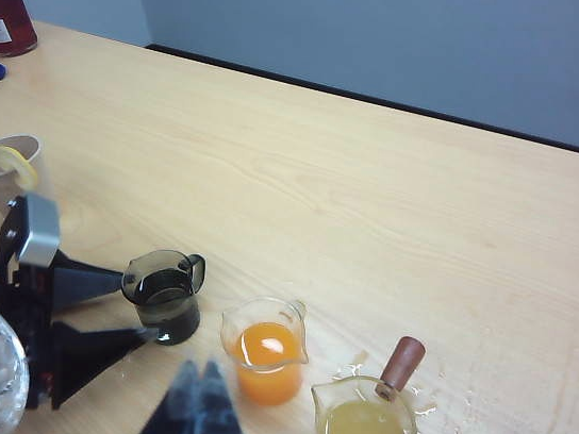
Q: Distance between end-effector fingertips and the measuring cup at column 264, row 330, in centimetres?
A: about 28.0 centimetres
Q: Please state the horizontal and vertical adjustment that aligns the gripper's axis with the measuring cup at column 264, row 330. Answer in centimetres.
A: 1.8 centimetres to the right; 20.4 centimetres down
